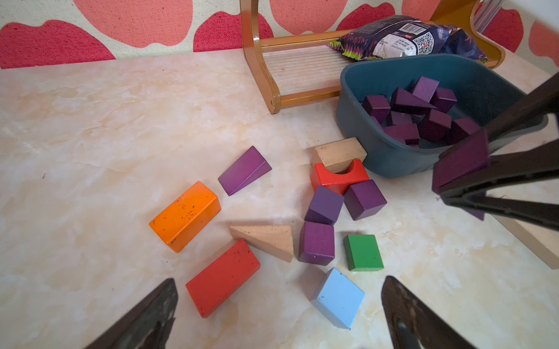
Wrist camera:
[INFO] point (368, 144) z-depth (centimeters): 24
[INFO] point (226, 65) vs point (137, 187) depth delta (centimeters): 15
[INFO] point (504, 131) observed depth (centimeters): 12
[INFO] point (156, 120) z distance from camera (centimeters): 29
[INFO] point (162, 191) distance from lens (centimeters): 24
[INFO] distance point (130, 104) to point (137, 187) (centimeters): 15
[INFO] distance camera to point (130, 104) (centimeters): 31
[INFO] d(point (156, 120), point (226, 65)) (centimeters): 17
